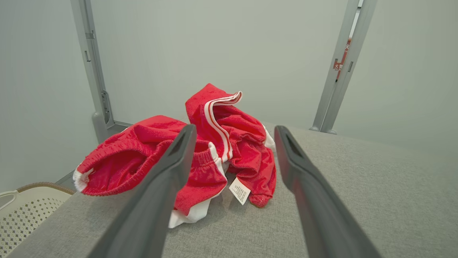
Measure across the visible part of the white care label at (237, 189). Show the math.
True size ≈ 2.6 cm
Endpoints: (232, 183), (246, 198)
Size in the image = √((246 - 232)² + (198 - 183)²) = 21 px
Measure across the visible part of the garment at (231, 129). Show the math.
True size ≈ 18.4 cm
Endpoints: (201, 90), (275, 185)
Size in the image = √((275 - 201)² + (185 - 90)²) = 120 px
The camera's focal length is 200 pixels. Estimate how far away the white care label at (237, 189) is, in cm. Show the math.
Distance from the camera = focal length × true size / size in the image = 200 × 2.6 / 21 = 24.8 cm
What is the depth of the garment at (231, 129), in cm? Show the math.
Distance from the camera = focal length × true size / size in the image = 200 × 18.4 / 120 = 30.7 cm
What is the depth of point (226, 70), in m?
0.762
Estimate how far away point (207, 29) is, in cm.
71.6
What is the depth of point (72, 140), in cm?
64.7
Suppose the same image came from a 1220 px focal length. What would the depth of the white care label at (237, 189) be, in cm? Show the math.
Distance from the camera = focal length × true size / size in the image = 1220 × 2.6 / 21 = 151.0 cm
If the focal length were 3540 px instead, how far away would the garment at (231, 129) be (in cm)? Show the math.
Distance from the camera = focal length × true size / size in the image = 3540 × 18.4 / 120 = 542.8 cm
